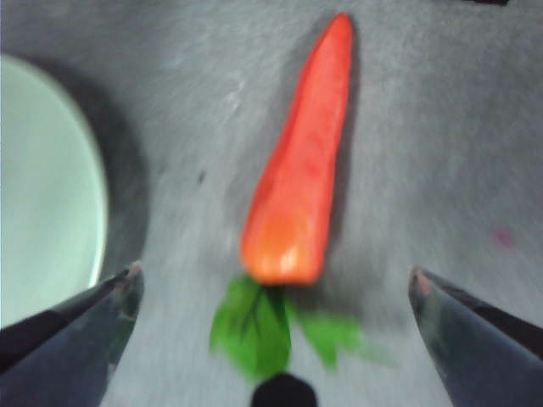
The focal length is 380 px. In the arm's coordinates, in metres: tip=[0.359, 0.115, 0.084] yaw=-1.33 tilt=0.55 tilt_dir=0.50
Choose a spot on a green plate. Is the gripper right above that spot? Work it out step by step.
Green plate: at (53, 184)
Where the gripper would land: (290, 273)
Offset right in the picture ≈ -0.146 m
Offset up in the picture ≈ 0.050 m
Picture right, in the arm's axes = (cos(yaw), sin(yaw)) = (cos(-1.33), sin(-1.33)) = (0.238, -0.971)
Picture up, in the arm's axes = (-sin(yaw), cos(yaw)) = (0.971, 0.238)
Move = offset right * picture right + offset up * picture up = -0.146 * (0.238, -0.971) + 0.050 * (0.971, 0.238) = (0.014, 0.154) m
Goal = tip + move = (0.359, 0.115) + (0.014, 0.154) = (0.373, 0.269) m
Length of the move = sqrt(0.014^2 + 0.154^2) = 0.155 m
Lined up (within 0.02 m)? 0.155 >= 0.02, so no
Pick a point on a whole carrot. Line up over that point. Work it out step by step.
Whole carrot: at (285, 232)
Where the gripper would land: (290, 273)
Offset right in the picture ≈ -0.002 m
Offset up in the picture ≈ 0.018 m
Picture right, in the arm's axes = (cos(yaw), sin(yaw)) = (cos(-1.33), sin(-1.33)) = (0.238, -0.971)
Picture up, in the arm's axes = (-sin(yaw), cos(yaw)) = (0.971, 0.238)
Move = offset right * picture right + offset up * picture up = -0.002 * (0.238, -0.971) + 0.018 * (0.971, 0.238) = (0.017, 0.006) m
Goal = tip + move = (0.359, 0.115) + (0.017, 0.006) = (0.376, 0.121) m
Length of the move = sqrt(0.017^2 + 0.006^2) = 0.018 m
Already lined up (within 0.02 m)? 0.018 < 0.02, so yes
